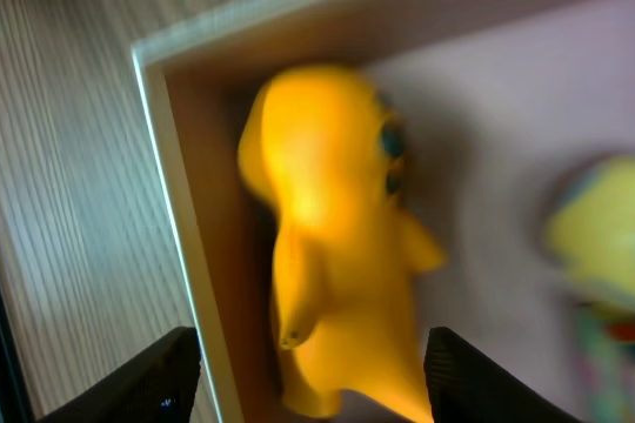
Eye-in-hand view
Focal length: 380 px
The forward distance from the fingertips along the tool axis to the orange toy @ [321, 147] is 5.5 centimeters.
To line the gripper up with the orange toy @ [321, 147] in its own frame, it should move 0.5 centimeters to the right and 3.6 centimeters up.
